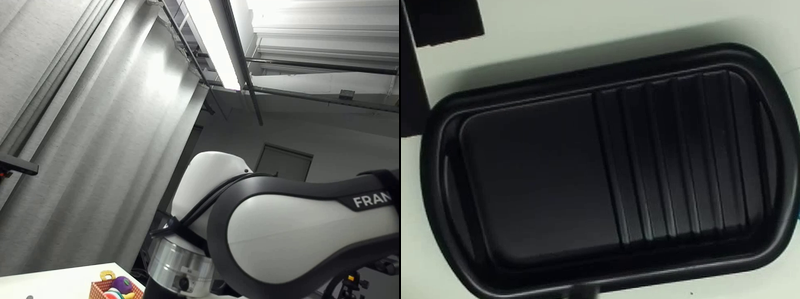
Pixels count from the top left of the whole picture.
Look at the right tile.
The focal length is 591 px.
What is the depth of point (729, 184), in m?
0.42
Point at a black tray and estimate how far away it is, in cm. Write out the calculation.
Position in the image: (534, 187)
Opposite edges: (593, 68), (633, 288)
Size in the image = √((633 - 593)² + (288 - 68)²) = 224 px
True size ≈ 15.3 cm
Depth = focal length · true size / size in the image = 591 · 15.3 / 224 = 40.4 cm
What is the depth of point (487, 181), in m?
0.43
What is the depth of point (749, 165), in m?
0.42
